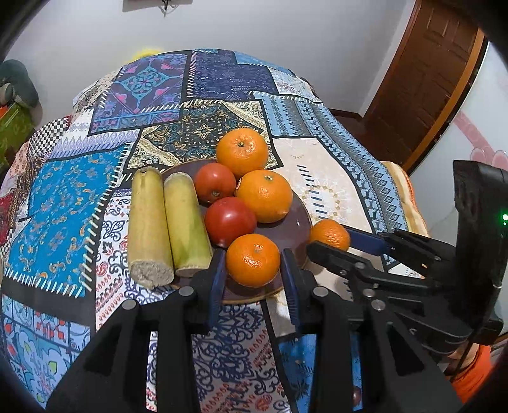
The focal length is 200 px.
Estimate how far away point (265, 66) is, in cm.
45.0
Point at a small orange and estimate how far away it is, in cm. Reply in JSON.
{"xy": [253, 257], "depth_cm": 10.7}
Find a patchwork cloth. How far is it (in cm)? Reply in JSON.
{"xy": [163, 111], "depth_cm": 31.7}
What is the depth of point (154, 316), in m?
0.06
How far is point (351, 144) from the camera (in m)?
0.33
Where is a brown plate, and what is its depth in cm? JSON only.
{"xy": [290, 233], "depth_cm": 22.0}
